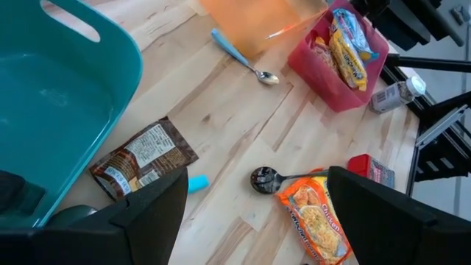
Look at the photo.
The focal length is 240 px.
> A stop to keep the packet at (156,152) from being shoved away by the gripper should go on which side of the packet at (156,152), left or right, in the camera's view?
Left
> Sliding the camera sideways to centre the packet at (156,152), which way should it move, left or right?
Left
